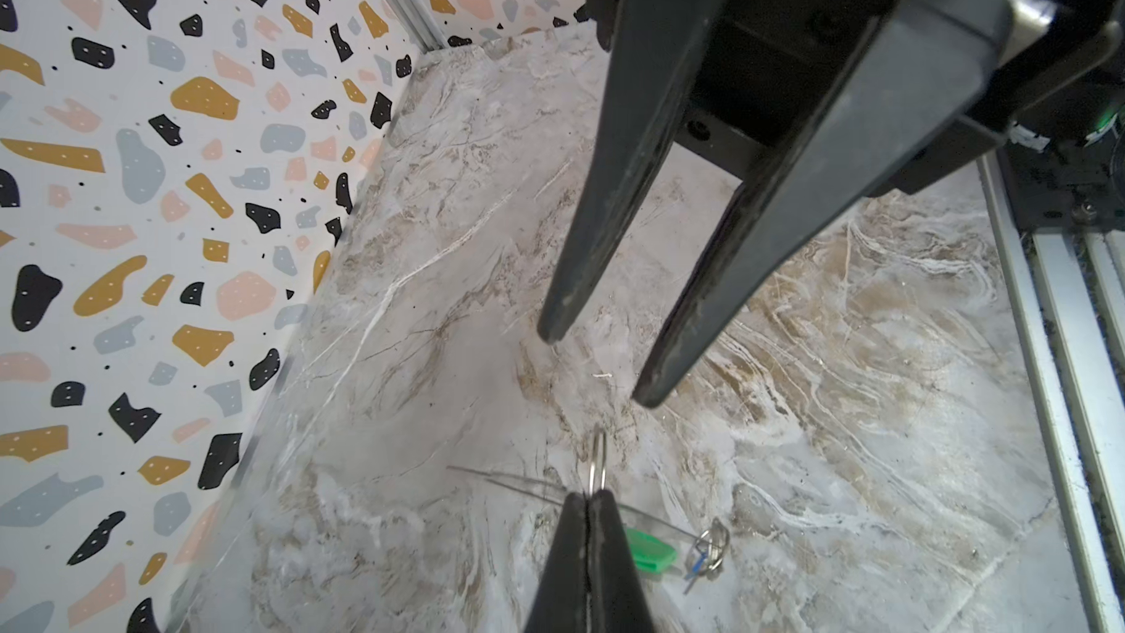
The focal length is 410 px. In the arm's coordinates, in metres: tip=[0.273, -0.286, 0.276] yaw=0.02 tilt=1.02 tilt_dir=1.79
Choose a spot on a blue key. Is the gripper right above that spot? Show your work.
Blue key: pixel (697, 565)
Going straight down, the gripper lands at: (688, 535)
Offset right in the picture: about 0.004 m
Offset up in the picture: about -0.017 m
Picture right, in the arm's axes = (cos(yaw), sin(yaw)) = (cos(0.02), sin(0.02)) = (1.000, 0.020)
Picture up, in the arm's axes = (-sin(yaw), cos(yaw)) = (-0.020, 1.000)
Move = offset right * picture right + offset up * picture up = 0.004 * (1.000, 0.020) + (-0.017) * (-0.020, 1.000) = (0.004, -0.017) m
New position = tip + move = (0.273, -0.286) + (0.004, -0.017) = (0.277, -0.303) m
Length of the move = sqrt(0.004^2 + (-0.017)^2) = 0.017 m
Lined up (within 0.02 m)? 0.017 < 0.02, so yes
